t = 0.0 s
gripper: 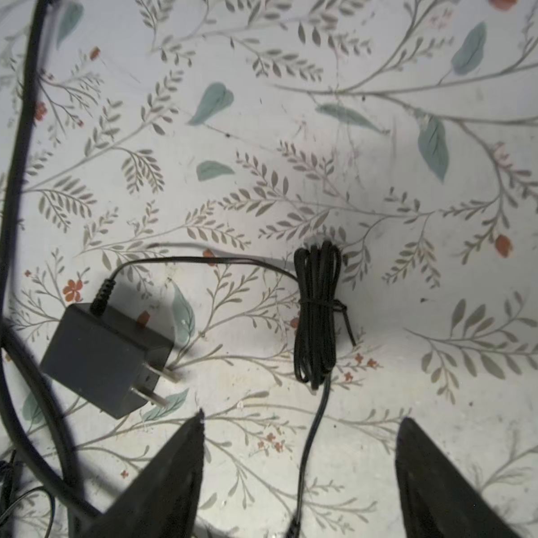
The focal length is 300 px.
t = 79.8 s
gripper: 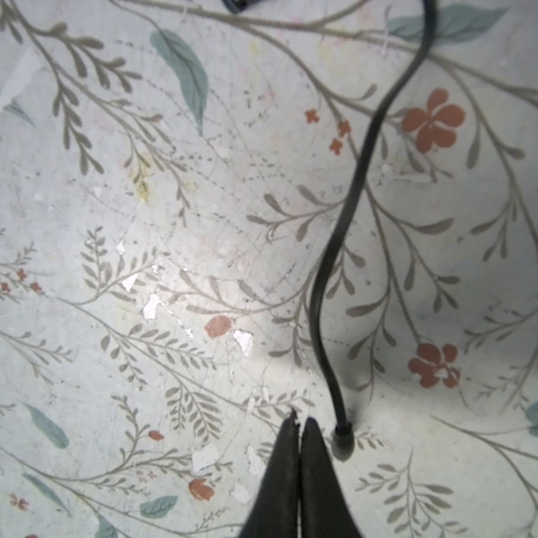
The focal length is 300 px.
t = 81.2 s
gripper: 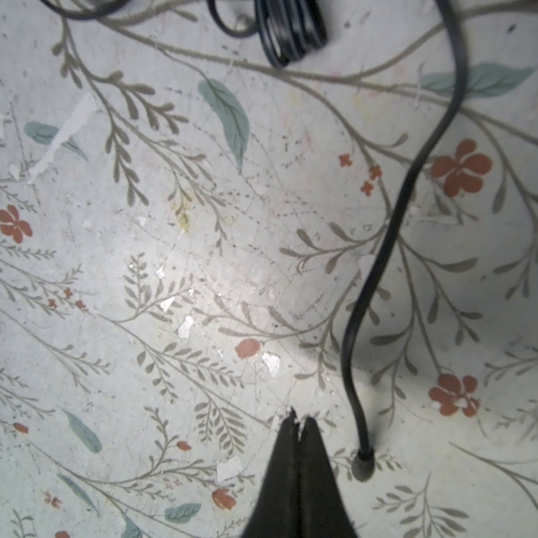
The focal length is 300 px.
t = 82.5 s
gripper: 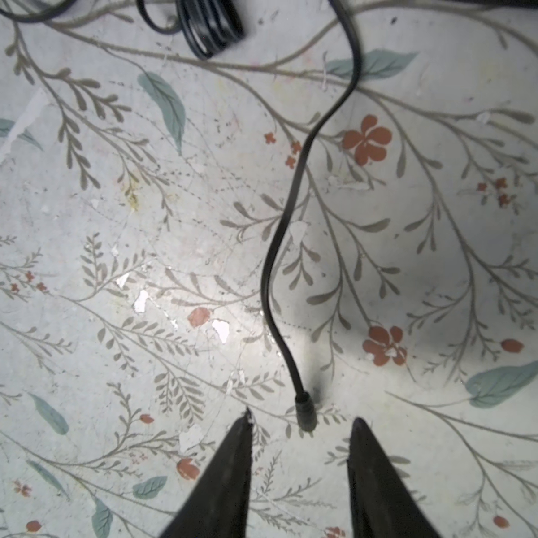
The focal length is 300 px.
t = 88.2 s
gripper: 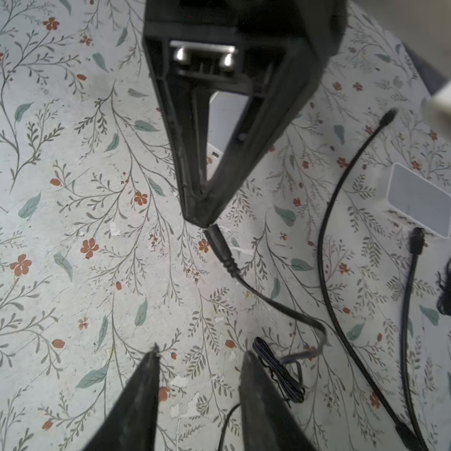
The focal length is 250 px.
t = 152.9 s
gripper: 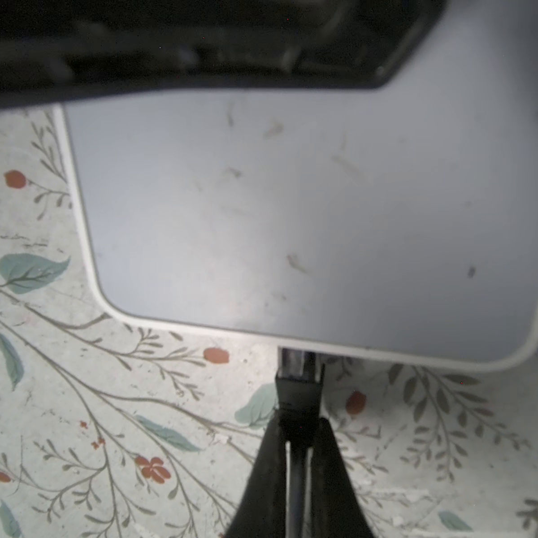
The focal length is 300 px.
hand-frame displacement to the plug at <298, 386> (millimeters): 0 right, 24 up, 4 back
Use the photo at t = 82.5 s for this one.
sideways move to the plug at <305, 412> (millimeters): 3 right
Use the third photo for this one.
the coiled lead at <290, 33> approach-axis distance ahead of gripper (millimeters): 33
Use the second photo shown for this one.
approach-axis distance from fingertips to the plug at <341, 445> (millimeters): 15
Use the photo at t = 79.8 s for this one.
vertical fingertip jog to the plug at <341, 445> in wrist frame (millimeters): 28 down
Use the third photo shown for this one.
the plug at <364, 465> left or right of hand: right
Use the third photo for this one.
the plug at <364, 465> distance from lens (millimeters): 124
